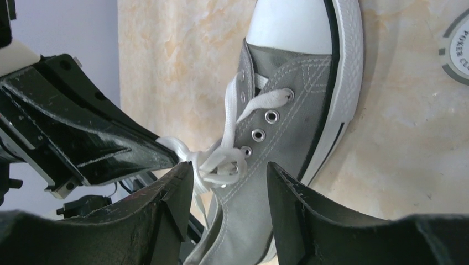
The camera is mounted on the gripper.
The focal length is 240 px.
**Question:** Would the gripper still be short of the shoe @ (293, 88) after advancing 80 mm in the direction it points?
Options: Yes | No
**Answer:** No

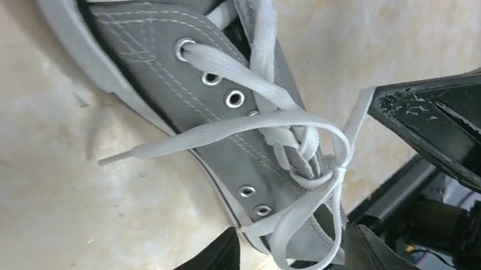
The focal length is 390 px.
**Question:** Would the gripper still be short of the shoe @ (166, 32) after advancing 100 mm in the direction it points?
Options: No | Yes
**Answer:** No

